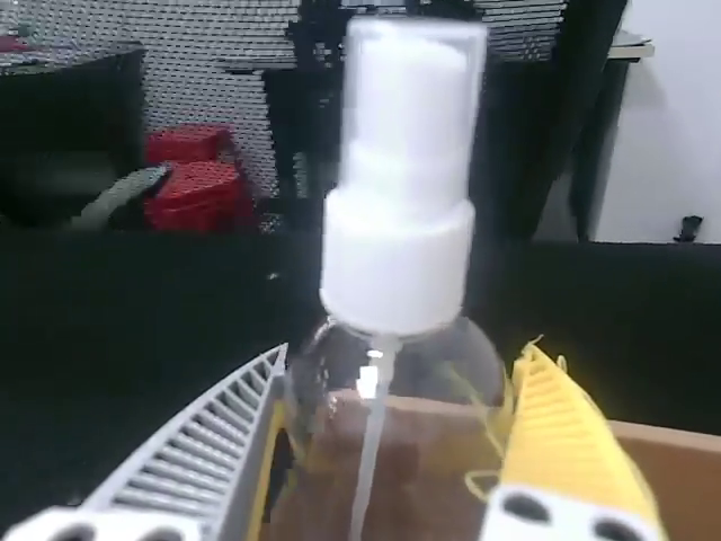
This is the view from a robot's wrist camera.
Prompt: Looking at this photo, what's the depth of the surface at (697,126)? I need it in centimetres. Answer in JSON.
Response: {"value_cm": 123.5}

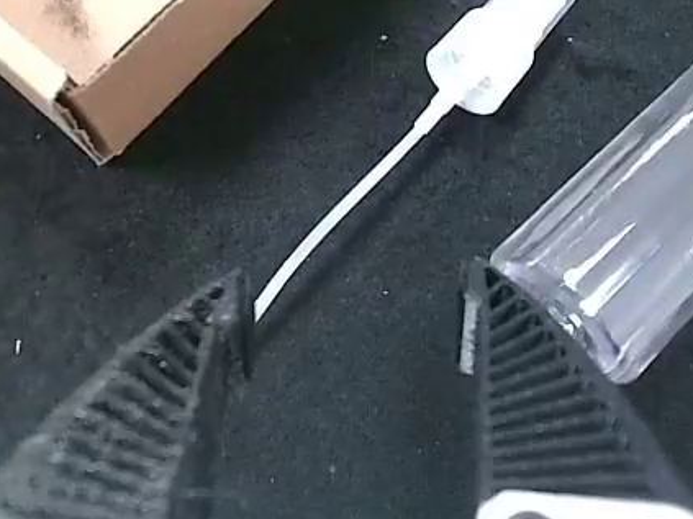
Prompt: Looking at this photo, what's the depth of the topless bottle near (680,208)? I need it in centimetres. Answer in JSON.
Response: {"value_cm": 17.5}

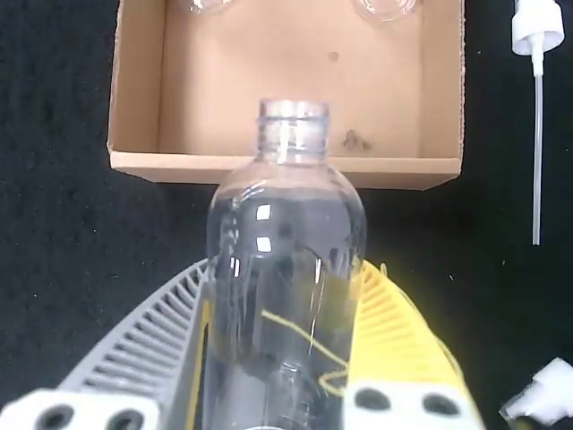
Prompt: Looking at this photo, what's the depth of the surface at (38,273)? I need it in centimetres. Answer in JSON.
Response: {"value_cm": 24.1}

